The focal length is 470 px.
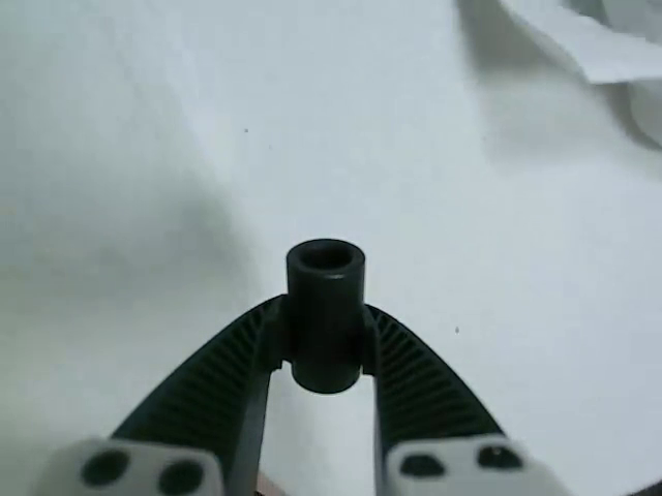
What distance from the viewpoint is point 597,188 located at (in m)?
0.183

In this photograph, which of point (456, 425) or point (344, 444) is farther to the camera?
point (344, 444)

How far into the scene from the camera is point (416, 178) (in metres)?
0.176

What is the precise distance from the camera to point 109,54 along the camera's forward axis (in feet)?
0.519

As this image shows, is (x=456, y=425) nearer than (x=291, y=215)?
Yes

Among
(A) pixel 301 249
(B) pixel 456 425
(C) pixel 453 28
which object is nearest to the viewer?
(B) pixel 456 425

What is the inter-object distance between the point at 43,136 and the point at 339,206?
105 millimetres

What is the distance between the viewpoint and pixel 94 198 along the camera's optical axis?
0.167m

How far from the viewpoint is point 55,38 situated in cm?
15.6

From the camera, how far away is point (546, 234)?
185 mm

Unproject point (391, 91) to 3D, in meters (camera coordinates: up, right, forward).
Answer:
(0.057, 0.019, 0.169)

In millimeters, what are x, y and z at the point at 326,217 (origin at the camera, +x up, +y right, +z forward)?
(12, -5, 176)

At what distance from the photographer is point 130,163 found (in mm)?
166

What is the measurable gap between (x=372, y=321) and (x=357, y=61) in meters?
0.095

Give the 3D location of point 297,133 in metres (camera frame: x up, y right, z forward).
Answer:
(0.042, -0.016, 0.169)

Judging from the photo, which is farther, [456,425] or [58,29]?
[58,29]

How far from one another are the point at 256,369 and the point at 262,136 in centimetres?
9.2

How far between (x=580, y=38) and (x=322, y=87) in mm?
83

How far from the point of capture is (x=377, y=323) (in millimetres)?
127

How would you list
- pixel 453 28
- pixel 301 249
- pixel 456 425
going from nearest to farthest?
pixel 456 425 → pixel 301 249 → pixel 453 28

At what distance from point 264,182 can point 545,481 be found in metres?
0.130

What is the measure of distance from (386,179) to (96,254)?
0.110 m

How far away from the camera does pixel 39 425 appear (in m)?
0.182
